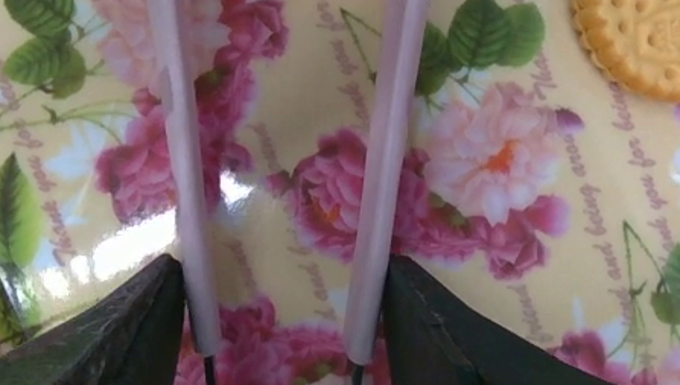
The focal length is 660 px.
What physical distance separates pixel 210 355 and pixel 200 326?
11 mm

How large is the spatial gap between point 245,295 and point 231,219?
18 millimetres

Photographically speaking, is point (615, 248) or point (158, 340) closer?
point (158, 340)

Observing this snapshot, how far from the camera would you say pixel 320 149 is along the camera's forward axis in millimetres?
152

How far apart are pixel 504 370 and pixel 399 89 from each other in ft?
0.24

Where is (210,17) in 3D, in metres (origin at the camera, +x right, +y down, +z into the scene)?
(-0.030, -0.040, 0.148)

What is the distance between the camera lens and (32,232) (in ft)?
0.49

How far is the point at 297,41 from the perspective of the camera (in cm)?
15.0

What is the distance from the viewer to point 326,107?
0.15 metres

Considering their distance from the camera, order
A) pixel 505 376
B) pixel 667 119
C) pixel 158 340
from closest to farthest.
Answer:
pixel 505 376
pixel 158 340
pixel 667 119

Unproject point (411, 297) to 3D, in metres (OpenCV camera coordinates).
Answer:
(0.012, 0.018, 0.117)

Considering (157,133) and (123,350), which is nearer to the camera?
(123,350)

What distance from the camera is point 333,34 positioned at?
5.94 inches

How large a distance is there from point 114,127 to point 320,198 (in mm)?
50

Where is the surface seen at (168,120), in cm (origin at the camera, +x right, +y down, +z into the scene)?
(-3.7, -1.5, 13.9)

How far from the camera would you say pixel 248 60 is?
0.15 metres

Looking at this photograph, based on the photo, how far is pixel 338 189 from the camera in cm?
15.2

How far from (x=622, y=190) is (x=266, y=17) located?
9.3 cm

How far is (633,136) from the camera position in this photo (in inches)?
6.24

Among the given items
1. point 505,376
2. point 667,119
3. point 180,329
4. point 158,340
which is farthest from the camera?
point 667,119

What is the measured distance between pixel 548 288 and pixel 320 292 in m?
0.05

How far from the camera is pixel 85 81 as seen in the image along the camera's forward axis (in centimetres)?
14.7
